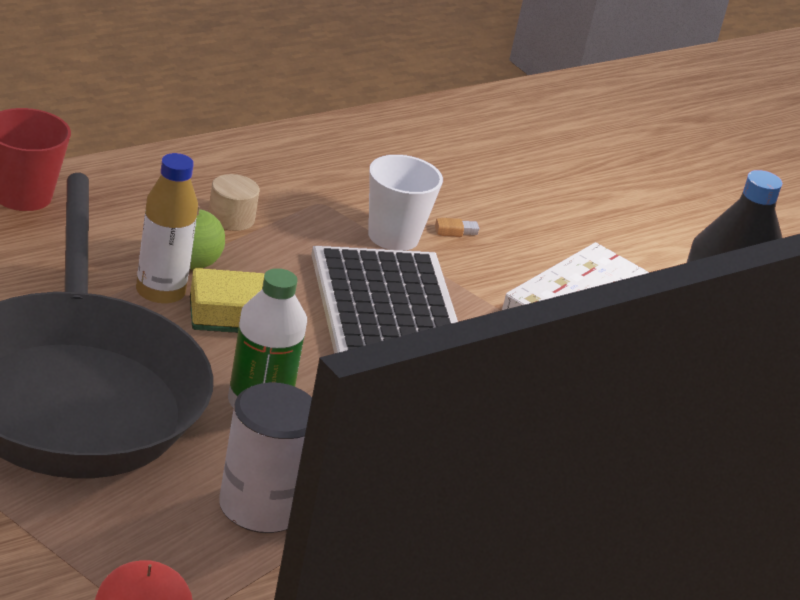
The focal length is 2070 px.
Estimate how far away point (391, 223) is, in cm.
213.4
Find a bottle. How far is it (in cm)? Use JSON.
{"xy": [168, 232], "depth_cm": 195.9}
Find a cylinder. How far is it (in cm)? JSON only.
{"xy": [234, 201], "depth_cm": 211.5}
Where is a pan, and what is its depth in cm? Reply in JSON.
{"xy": [93, 372], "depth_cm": 188.7}
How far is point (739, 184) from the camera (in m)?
2.41
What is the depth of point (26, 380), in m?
1.86
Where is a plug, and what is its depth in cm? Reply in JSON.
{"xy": [455, 227], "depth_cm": 219.4}
